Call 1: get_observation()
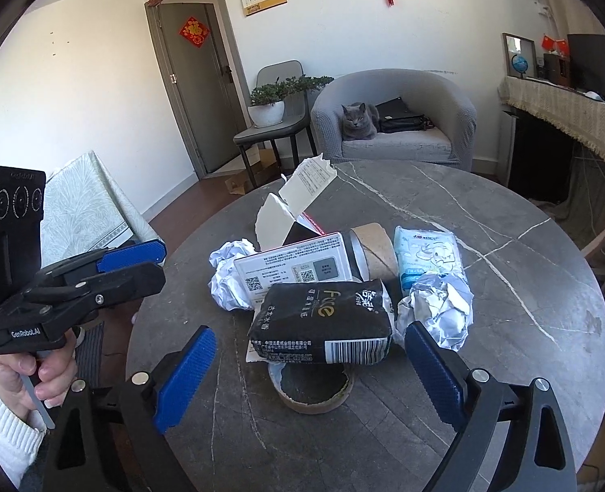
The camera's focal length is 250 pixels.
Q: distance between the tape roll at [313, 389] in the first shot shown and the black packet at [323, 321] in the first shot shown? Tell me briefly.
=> Just about 2.1 inches.
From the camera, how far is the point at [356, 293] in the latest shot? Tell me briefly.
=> Maybe 5.2 inches.
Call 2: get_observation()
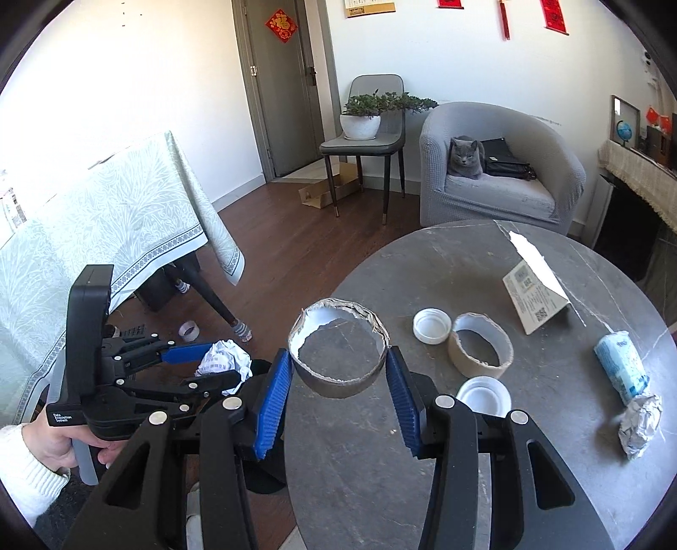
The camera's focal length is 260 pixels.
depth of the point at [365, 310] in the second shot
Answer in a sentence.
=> I'd estimate 5.2 inches.
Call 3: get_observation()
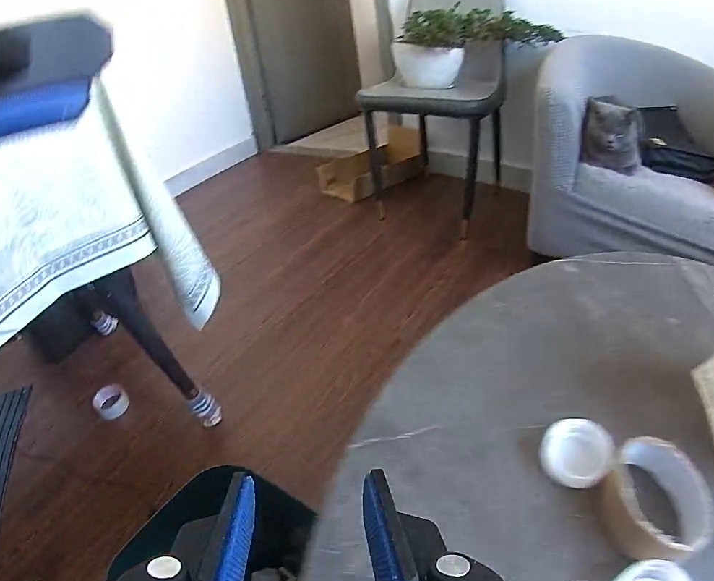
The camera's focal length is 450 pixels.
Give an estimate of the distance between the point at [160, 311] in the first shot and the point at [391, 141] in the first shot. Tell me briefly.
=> 39.5 inches or so.
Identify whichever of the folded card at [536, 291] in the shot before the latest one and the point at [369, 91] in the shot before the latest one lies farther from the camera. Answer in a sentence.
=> The point at [369, 91] in the shot before the latest one, it's more distant.
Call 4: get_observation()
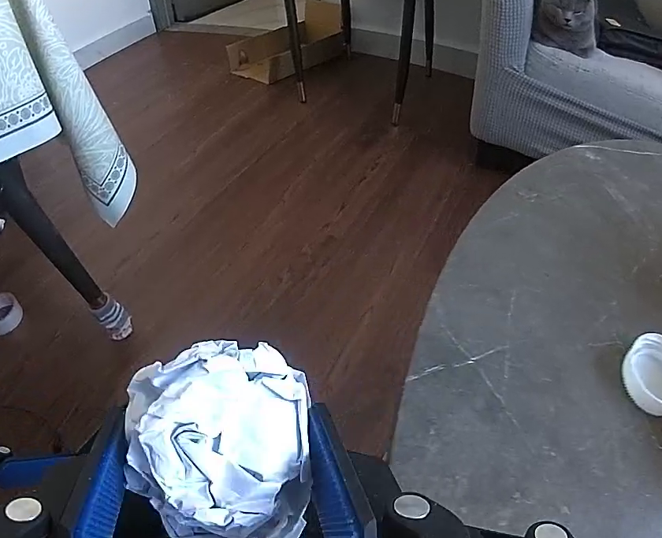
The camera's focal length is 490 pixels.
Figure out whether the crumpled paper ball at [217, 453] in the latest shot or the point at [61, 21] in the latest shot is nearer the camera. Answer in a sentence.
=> The crumpled paper ball at [217, 453] in the latest shot is in front.
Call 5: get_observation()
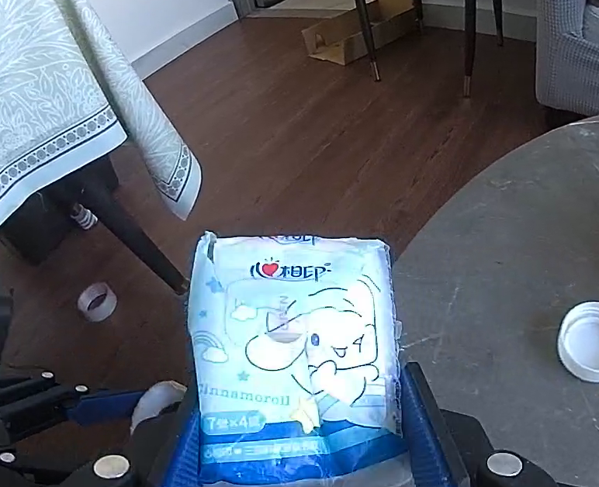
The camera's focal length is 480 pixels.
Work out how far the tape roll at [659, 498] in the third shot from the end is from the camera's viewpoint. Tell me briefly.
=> Looks like 5.7 inches.
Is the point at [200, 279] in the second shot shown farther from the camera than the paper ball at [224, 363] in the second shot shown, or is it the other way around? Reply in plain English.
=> Looks like the point at [200, 279] in the second shot shown.
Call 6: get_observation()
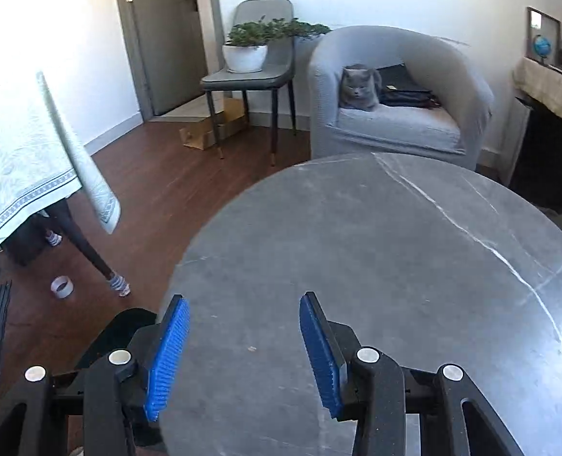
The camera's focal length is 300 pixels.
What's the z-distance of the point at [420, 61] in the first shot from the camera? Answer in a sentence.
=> Its depth is about 41.1 inches.
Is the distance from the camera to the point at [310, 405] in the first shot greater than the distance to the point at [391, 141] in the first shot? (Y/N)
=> N.
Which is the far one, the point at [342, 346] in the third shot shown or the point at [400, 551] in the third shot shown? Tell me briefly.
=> The point at [342, 346] in the third shot shown.
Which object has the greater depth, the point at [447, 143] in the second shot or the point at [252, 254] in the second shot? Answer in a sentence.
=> The point at [252, 254] in the second shot sits farther back.
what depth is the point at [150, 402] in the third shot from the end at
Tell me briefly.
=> Depth: 3.9 inches.
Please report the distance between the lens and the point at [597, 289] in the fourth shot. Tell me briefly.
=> Looks like 7.4 inches.
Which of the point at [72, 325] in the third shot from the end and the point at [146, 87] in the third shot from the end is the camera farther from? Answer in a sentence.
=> I'd go with the point at [146, 87] in the third shot from the end.
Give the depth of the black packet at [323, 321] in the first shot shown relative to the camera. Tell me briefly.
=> Close to 4.6 inches.
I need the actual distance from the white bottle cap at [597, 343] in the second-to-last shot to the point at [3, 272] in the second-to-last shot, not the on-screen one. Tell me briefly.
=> Best guess: 54.8 inches.
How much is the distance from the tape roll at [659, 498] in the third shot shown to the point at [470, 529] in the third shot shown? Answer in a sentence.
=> It comes to 3.6 inches.
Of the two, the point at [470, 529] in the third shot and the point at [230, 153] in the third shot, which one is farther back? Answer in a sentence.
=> The point at [230, 153] in the third shot, it's more distant.
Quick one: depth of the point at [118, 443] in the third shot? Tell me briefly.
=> Close to 31.7 inches.
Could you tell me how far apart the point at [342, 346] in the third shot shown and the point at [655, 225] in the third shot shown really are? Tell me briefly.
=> ~30.6 inches
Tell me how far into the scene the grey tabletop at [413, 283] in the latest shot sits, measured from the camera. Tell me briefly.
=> Somewhere near 9.0 inches.
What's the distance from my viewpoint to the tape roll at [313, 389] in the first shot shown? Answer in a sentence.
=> The camera is 5.2 inches from the tape roll at [313, 389] in the first shot shown.
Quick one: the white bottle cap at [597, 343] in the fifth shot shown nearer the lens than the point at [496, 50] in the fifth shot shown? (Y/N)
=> Y.
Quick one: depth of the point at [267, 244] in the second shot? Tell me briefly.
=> 53.3 inches or so.
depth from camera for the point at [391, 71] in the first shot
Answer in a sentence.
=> It's roughly 43.5 inches from the lens.
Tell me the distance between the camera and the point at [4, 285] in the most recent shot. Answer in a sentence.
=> The camera is 32.5 inches from the point at [4, 285] in the most recent shot.
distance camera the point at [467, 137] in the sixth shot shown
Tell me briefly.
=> Roughly 34.6 inches from the viewpoint.
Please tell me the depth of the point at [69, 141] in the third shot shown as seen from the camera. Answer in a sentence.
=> It's 16.5 inches away.
